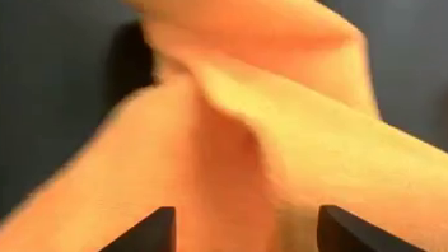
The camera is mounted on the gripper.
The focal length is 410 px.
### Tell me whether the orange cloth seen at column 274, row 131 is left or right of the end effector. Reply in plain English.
Right.

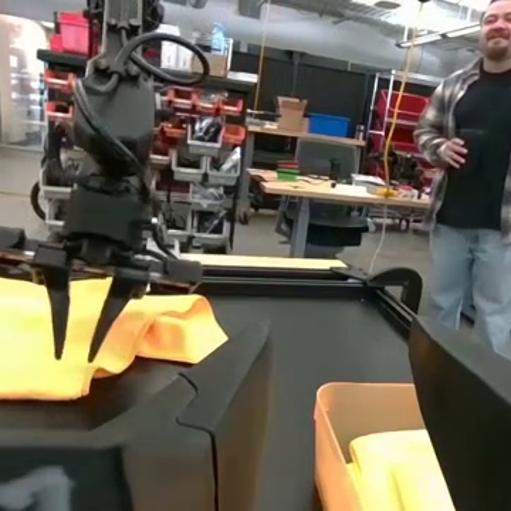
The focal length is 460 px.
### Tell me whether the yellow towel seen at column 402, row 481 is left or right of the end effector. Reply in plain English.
Right.

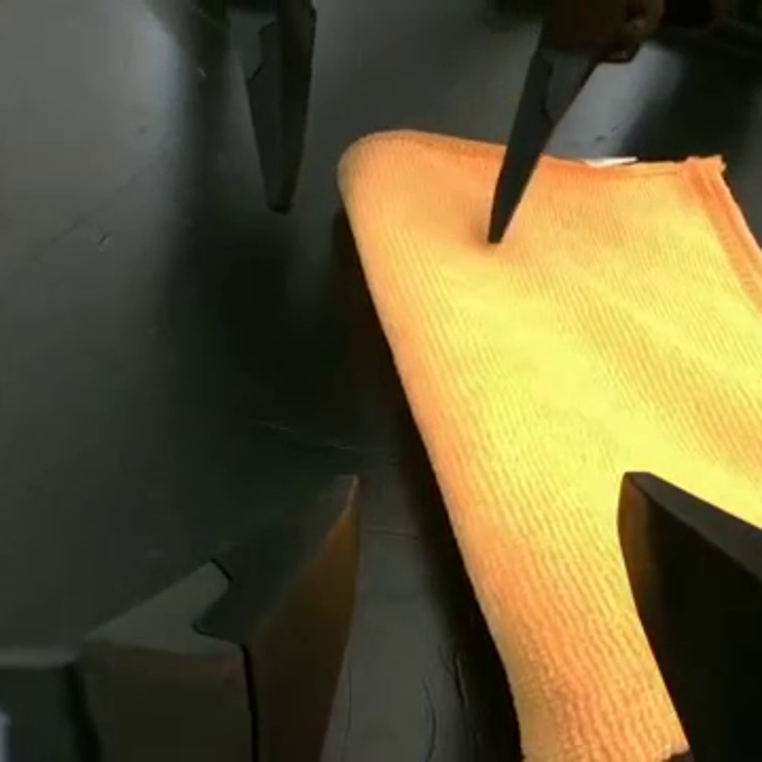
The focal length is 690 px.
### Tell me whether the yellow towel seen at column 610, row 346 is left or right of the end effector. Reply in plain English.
Right.

